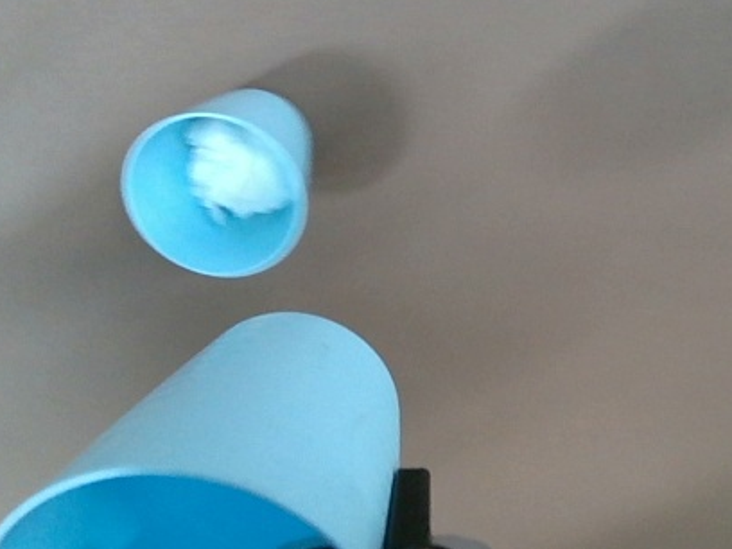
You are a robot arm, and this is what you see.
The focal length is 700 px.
Q: What distance separates the blue cup @ (x=205, y=510) from the camera, in cm? Digits only. It may not be in the frame, in which case answer "can't see it".
A: 18.8
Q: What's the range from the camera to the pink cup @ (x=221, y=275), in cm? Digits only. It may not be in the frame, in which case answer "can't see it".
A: can't see it
